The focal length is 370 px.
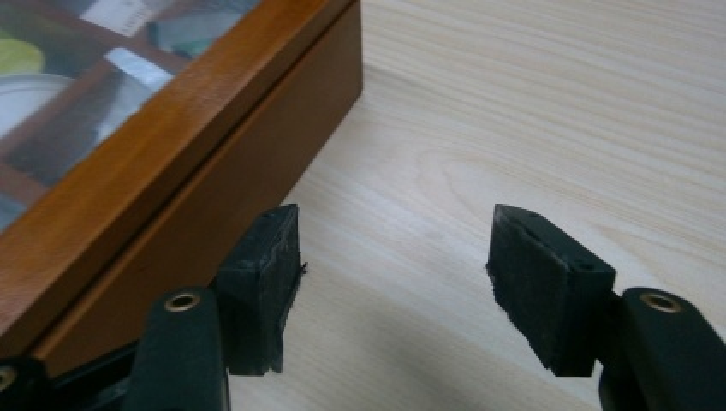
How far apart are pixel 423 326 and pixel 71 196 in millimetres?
117

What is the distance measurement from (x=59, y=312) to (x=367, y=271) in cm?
9.7

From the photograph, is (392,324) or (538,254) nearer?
(538,254)

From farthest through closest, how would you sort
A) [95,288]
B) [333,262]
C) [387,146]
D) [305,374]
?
[387,146] > [333,262] > [305,374] > [95,288]

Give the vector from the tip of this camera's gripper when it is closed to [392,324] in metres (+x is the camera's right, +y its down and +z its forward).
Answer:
(0.003, 0.038, 0.027)

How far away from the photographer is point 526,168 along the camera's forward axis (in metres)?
0.173

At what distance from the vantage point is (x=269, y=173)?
146mm

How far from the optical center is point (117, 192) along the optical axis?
0.318 ft

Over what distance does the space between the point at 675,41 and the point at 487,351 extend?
217 millimetres

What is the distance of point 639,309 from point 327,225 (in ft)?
0.383

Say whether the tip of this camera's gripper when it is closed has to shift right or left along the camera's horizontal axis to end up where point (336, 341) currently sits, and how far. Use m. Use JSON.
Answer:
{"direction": "left", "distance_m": 0.018}

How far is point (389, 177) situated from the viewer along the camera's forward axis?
172 millimetres

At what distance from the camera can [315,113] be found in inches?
6.28

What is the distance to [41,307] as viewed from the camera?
85 mm

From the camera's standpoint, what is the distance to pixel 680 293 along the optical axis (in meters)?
0.141

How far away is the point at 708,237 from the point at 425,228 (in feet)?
0.382

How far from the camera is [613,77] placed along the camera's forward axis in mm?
201

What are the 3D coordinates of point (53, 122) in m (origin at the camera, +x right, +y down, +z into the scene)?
(-0.105, -0.028, 0.126)

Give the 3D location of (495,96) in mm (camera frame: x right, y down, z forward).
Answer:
(71, -57, 196)

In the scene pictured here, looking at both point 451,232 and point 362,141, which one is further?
point 362,141

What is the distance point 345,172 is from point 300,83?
1.92 inches

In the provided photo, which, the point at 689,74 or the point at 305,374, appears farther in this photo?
the point at 689,74

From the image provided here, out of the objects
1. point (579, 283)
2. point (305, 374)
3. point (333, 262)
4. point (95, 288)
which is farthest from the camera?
point (333, 262)

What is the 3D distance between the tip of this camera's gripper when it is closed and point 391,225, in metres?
0.048

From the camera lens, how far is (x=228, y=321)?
0.069 meters

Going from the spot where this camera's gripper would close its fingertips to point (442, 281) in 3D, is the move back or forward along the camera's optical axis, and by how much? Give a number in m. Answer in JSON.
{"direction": "forward", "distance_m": 0.035}

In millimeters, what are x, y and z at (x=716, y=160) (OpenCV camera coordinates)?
(165, -21, 172)
